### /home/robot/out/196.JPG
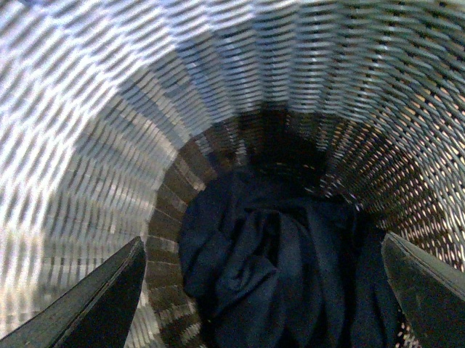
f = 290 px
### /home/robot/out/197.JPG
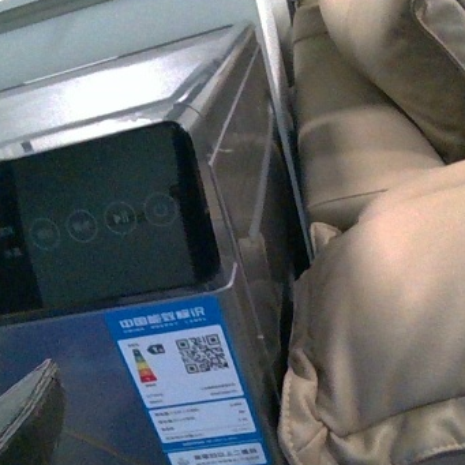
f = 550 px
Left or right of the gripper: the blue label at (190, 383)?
Left

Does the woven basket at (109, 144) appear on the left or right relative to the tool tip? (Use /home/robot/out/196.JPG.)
Left

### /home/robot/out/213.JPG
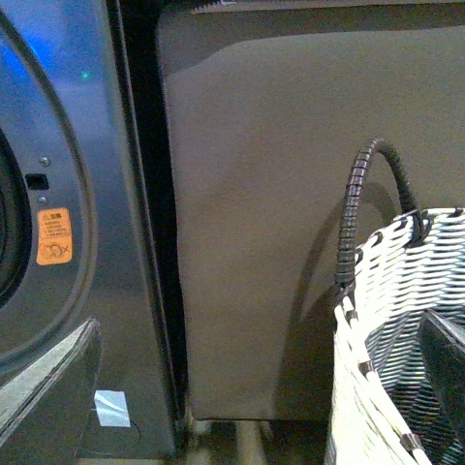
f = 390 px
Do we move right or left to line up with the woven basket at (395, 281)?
Right

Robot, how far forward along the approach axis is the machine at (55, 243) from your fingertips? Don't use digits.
Twenty-six centimetres

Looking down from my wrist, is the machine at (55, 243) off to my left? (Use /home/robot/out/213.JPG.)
Yep

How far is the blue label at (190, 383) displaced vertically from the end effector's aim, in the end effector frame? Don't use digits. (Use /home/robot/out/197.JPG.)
Down: seventeen centimetres

